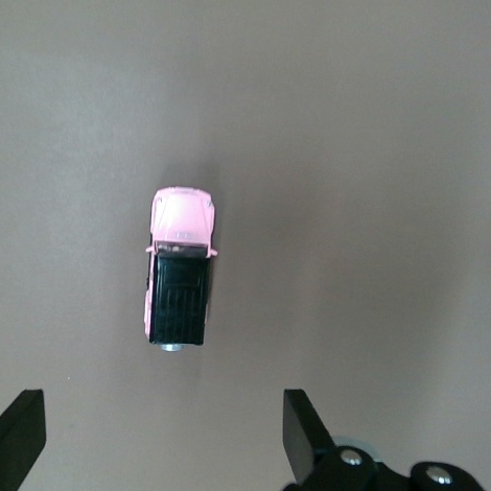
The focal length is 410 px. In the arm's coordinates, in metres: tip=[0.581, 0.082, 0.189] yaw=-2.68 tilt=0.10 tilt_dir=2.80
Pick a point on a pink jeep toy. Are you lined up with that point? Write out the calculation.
Pink jeep toy: pixel (181, 250)
Where the gripper would land: (162, 295)
Error right in the picture ≈ 0.015 m
Error up in the picture ≈ 0.033 m
Picture right, in the arm's axes = (cos(yaw), sin(yaw)) = (cos(-2.68), sin(-2.68)) = (-0.895, -0.445)
Picture up, in the arm's axes = (-sin(yaw), cos(yaw)) = (0.445, -0.895)
Move = error right * picture right + error up * picture up = 0.015 * (-0.895, -0.445) + 0.033 * (0.445, -0.895) = (0.001, -0.036) m
Goal = tip + move = (0.581, 0.082) + (0.001, -0.036) = (0.582, 0.046) m
Length of the move = sqrt(0.001^2 + (-0.036)^2) = 0.036 m
Lined up (within 0.02 m)? 0.036 >= 0.02, so no
